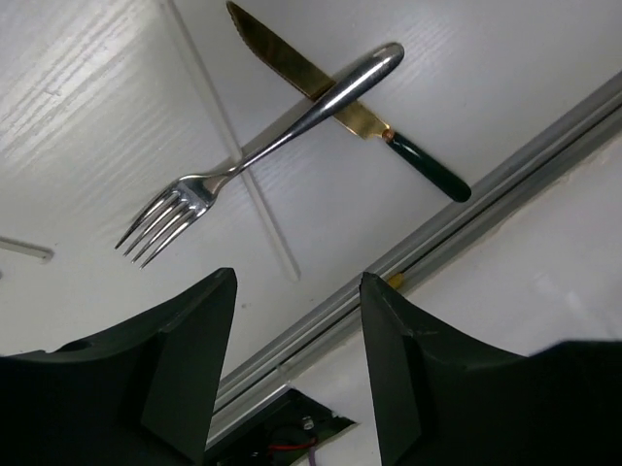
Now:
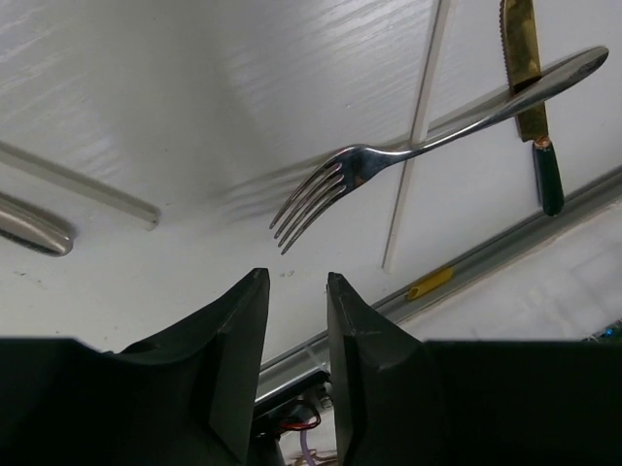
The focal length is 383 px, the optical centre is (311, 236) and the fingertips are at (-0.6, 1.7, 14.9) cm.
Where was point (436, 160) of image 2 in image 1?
[277, 172]
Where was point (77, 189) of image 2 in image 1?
out of view
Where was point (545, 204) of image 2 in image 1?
[448, 192]
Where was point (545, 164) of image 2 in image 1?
[411, 154]
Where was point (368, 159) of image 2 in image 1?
[201, 183]
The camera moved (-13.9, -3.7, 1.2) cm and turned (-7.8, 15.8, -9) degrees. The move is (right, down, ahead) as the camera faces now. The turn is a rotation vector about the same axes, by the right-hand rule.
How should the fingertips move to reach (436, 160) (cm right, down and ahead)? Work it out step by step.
In image 1: (277, 172)
Lens distortion: small
Without the rotation = (277, 172) rotated by (7.8, -15.8, 9) degrees = (178, 97)
Parallax in x = 178 − 436 = -258 px
Pixels from centre = 178 − 311 = -133 px
Depth = (focal length × move right − pixels from centre × move ahead) / parallax = (383 × (-13.9) − (-133) × 1.2) / (-258) = (-5323.7 − (-159.6)) / (-258) = -5164.1 / (-258) = 20.0 cm
Right of the camera = (x − centre x) × depth / focal length = (436 − 311) × 20.0 / 383 = 6.5 cm
Down from the camera = (y − centre y) × depth / focal length = (160 − 236) × 20.0 / 383 = -4.0 cm
Offset = (right, down, depth) − fingertips = (6.5, -4.0, 20.0) − (-0.6, 1.7, 14.9) = (7.1, -5.7, 5.1) cm
Is that point where the fingertips would close? no
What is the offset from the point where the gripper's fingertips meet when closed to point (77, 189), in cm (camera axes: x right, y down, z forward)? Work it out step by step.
In image 1: out of view, so can't triangulate
Estimated depth ≈ 13.4 cm
Right of the camera = (x − centre x) × depth / focal length = (77 − 311) × 13.4 / 383 = -8.2 cm
Down from the camera = (y − centre y) × depth / focal length = (189 − 236) × 13.4 / 383 = -1.6 cm
Offset = (right, down, depth) − fingertips = (-8.2, -1.6, 13.4) − (-0.6, 1.7, 14.9) = (-7.6, -3.3, -1.5) cm
Is that point where the fingertips would close? no
